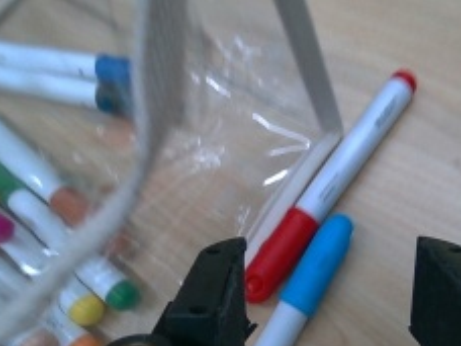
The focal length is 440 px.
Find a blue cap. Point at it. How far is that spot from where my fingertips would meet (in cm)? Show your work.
Where the fingertips would meet: pixel (327, 266), depth ≈ 11.2 cm
Blue cap: pixel (324, 255), depth ≈ 19.3 cm
Ahead = object depth − fingertip depth = 19.3 − 11.2 = 8.1 cm
Right of the fingertips ≈ 0.5 cm
Down from the fingertips ≈ 0.0 cm
Straight-line distance = √(ahead² + right² + down²) = √(8.1² + 0.5² + 0.0²) = 8.1 cm
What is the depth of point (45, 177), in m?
0.222
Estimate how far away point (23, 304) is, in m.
0.205
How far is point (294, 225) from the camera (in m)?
0.198
